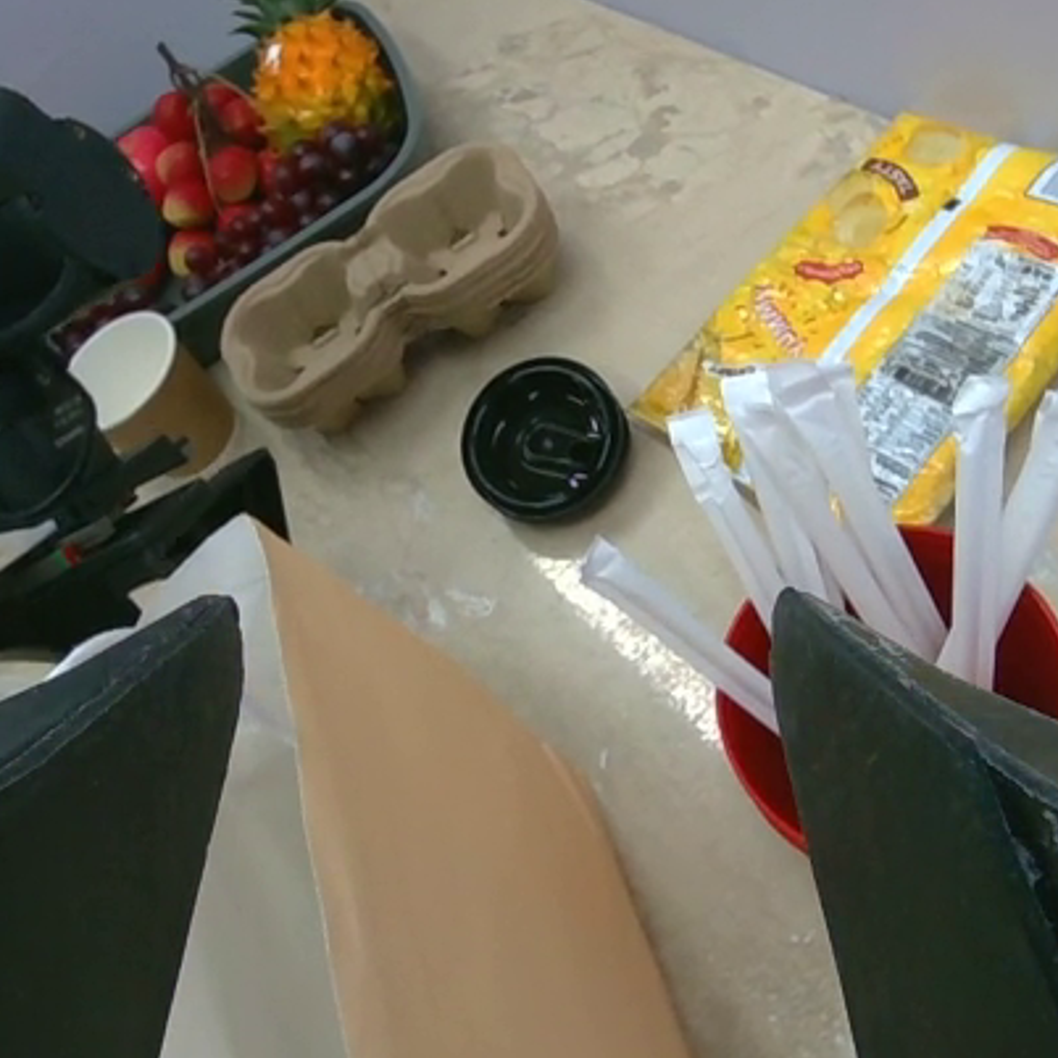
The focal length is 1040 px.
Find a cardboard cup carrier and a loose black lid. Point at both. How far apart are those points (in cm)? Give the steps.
Cardboard cup carrier: pixel (393, 277), depth ≈ 60.5 cm
Loose black lid: pixel (546, 438), depth ≈ 56.7 cm
Offset across the image ≈ 13.0 cm
Depth offset = 60.5 - 56.7 = 3.8 cm
Distance = √(offset across the image² + depth offset²) = √(13.0² + 3.8²) = 13.5 cm
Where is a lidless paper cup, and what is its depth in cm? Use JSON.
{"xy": [153, 382], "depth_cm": 62.6}
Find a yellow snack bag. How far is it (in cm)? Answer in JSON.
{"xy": [940, 277], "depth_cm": 50.5}
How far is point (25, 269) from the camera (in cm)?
33.1
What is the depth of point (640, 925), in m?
0.442
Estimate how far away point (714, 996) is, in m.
0.423
